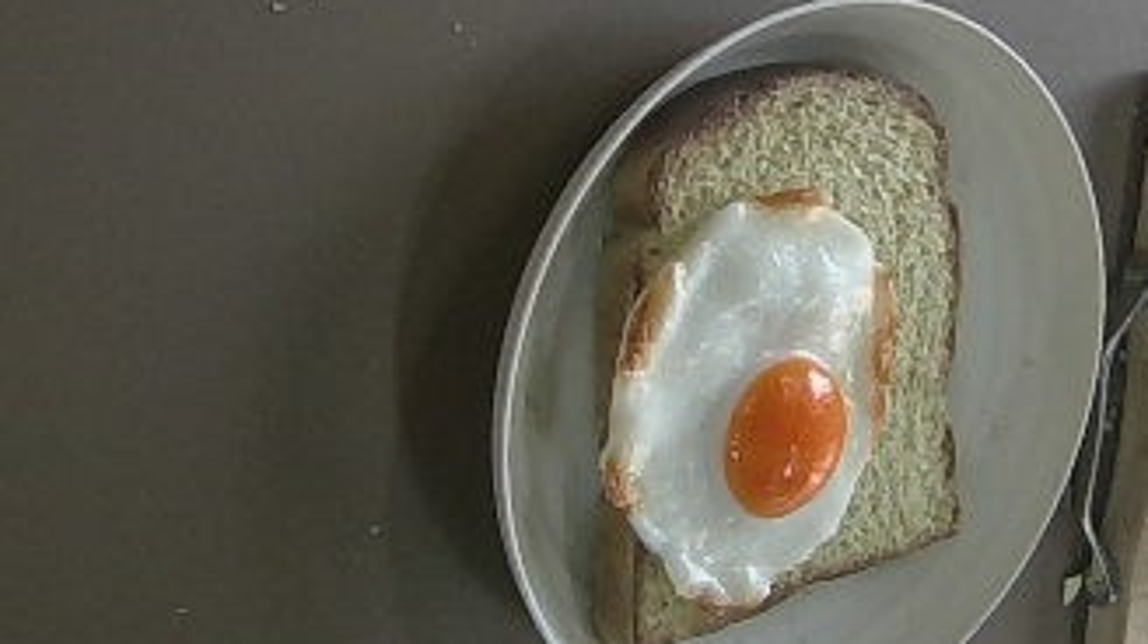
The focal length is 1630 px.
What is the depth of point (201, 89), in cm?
33.1
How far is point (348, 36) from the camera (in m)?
0.349
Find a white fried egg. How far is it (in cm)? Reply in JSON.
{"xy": [757, 344], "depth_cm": 39.0}
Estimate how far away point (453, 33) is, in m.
0.363
